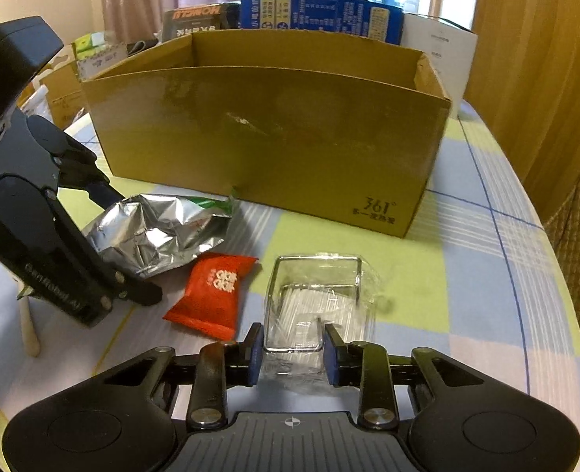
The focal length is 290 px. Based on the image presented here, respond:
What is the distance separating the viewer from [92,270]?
12.8cm

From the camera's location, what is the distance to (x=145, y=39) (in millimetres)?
1334

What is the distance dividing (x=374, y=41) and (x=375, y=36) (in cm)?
13.6

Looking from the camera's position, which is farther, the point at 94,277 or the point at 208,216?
the point at 208,216

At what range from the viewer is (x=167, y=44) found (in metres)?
0.315

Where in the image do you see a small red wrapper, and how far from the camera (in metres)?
[214, 293], 0.178 metres

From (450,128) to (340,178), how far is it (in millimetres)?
350

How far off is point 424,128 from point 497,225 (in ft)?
0.585

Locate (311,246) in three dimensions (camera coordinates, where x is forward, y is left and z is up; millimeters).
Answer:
(234, -17, -9)

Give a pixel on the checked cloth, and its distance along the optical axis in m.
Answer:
(470, 287), 0.208 m

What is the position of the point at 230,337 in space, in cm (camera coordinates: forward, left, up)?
(17.0, 3.6, -6.1)

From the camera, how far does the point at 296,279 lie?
0.564ft

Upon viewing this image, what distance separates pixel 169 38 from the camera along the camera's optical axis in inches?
18.23

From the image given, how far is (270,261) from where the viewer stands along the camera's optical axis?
22.3 centimetres

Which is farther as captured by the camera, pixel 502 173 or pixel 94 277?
pixel 502 173

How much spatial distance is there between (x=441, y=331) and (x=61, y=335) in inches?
11.16

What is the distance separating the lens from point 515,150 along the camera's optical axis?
60.7 cm

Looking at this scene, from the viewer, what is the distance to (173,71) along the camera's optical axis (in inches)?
7.56

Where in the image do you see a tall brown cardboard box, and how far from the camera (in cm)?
(269, 145), 22.0 cm

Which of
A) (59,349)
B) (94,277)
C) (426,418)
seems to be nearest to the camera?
(426,418)
